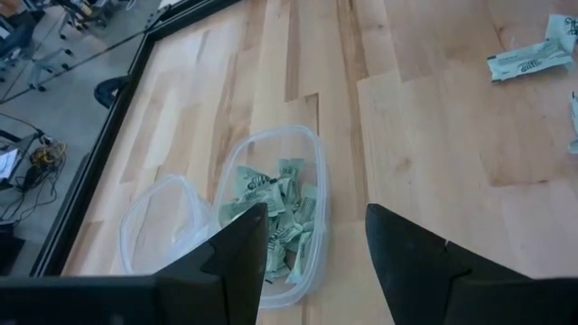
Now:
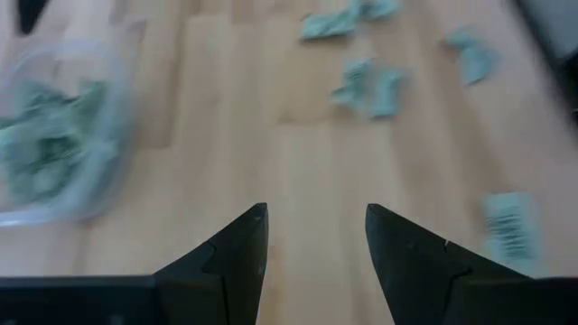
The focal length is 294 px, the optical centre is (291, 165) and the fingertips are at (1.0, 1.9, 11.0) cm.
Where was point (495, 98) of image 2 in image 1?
out of view
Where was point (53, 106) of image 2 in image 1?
[264, 188]
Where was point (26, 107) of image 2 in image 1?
[246, 191]
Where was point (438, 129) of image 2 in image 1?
out of view
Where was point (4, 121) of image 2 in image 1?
[233, 206]
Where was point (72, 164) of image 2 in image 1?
[288, 242]
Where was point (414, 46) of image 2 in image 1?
out of view
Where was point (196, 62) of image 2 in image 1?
[376, 128]
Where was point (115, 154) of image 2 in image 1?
[323, 229]
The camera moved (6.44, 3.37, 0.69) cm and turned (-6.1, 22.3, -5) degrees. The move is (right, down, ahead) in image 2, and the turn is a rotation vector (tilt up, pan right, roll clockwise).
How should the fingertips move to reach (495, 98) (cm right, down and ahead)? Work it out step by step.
Same point in image 1: out of view, so can't triangulate
Depth ≈ 23.9 cm
Right of the camera ≈ 16.8 cm
Down from the camera ≈ -5.5 cm
Offset = (right, down, depth) − fingertips = (16.8, -5.5, 23.9) − (1.0, 1.9, 11.0) = (15.8, -7.4, 12.9) cm
If I closed now, would that point be between the fingertips? no
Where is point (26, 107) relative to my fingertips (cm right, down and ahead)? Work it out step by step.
Same point in image 1: (246, 191)
Lens distortion: small
With the camera's turn undone = (246, 191) rotated by (6.1, -22.3, 5) degrees = (114, 151)
Disparity in x = 114 − 26 = 88 px
Pixels from centre = 114 − 291 = -177 px
Depth = (focal length × move right − pixels from centre × move ahead) ÷ disparity = (294 × 6.44 − (-177) × 0.69) ÷ 88 = (1893.36 − (-122.13)) ÷ 88 = 2015.49 ÷ 88 = 22.9 cm
Right of the camera ≈ -21.0 cm
Down from the camera ≈ -4.5 cm
Offset = (right, down, depth) − fingertips = (-21.0, -4.5, 22.9) − (1.0, 1.9, 11.0) = (-22.0, -6.4, 11.9) cm
If I closed now, would that point be between the fingertips? no
